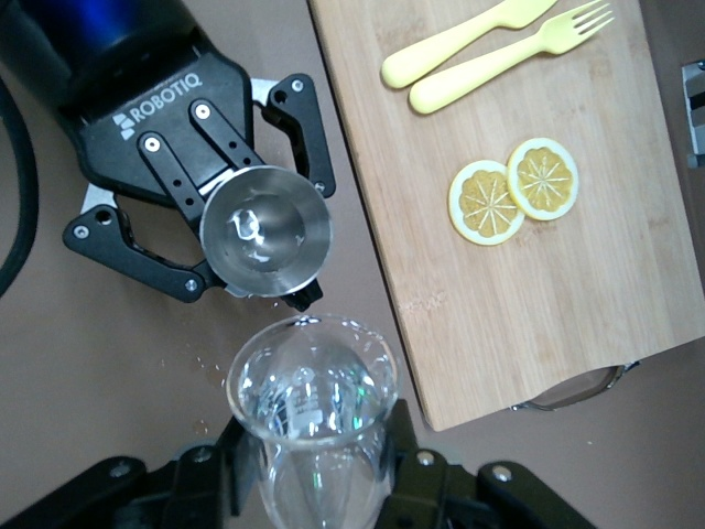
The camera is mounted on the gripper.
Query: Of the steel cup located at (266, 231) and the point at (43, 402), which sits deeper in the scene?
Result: The point at (43, 402)
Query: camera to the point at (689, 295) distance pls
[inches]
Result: 12.9 in
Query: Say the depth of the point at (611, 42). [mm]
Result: 310 mm
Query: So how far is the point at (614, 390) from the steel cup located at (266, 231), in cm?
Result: 31.8 cm
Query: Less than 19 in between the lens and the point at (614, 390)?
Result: Yes
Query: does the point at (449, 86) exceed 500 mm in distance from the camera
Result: No
